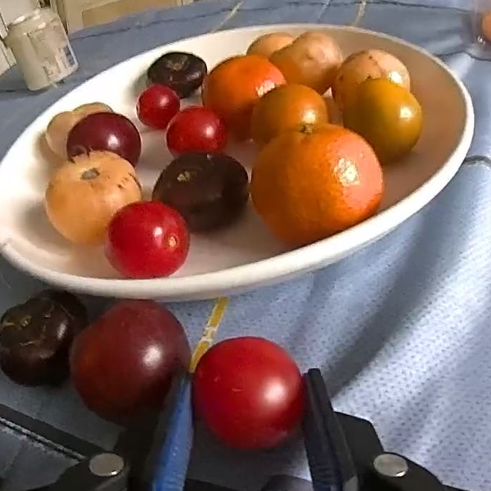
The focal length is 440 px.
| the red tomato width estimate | 3cm |
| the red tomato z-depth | 11cm |
